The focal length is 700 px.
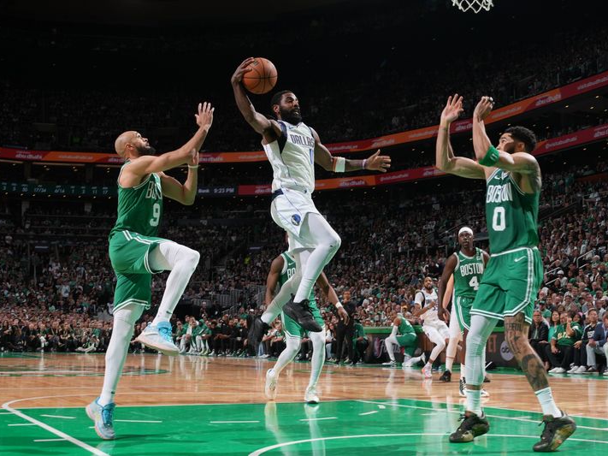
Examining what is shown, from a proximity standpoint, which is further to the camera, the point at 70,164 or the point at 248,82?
the point at 70,164

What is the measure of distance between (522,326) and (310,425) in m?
2.03

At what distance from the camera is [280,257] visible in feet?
29.7

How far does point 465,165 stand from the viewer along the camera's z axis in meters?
5.78

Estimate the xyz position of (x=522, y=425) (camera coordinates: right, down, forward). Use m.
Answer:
(1.95, 1.76, 6.23)

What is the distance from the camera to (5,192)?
42.9 meters

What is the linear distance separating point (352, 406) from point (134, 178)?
143 inches

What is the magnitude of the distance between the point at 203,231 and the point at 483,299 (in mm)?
40027

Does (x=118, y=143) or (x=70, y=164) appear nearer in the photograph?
(x=118, y=143)

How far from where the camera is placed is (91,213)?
4697 centimetres

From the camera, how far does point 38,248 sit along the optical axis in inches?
1653

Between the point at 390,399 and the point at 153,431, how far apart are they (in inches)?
146

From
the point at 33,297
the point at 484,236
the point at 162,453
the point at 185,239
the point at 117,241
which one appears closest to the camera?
the point at 162,453

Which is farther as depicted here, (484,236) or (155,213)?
(484,236)

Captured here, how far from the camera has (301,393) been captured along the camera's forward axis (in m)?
9.46

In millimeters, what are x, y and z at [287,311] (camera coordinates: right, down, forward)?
(-160, 823, 6827)

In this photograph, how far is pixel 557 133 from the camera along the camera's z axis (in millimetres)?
33316

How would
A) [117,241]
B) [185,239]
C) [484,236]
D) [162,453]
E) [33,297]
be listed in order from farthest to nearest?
[185,239]
[33,297]
[484,236]
[117,241]
[162,453]

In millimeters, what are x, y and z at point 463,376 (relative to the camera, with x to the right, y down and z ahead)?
(2077, 1943, 9114)

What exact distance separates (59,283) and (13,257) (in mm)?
3979

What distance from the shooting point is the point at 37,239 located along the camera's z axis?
42479mm

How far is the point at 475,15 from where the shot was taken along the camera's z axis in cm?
3743

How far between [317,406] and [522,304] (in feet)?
10.3
